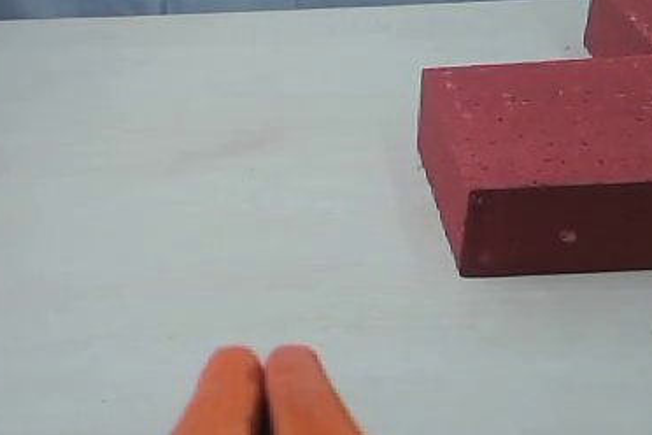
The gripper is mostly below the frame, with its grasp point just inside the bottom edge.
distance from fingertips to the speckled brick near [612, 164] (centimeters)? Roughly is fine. about 31 cm
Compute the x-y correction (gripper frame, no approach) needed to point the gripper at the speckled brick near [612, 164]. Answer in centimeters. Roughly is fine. 16 cm right, 5 cm down
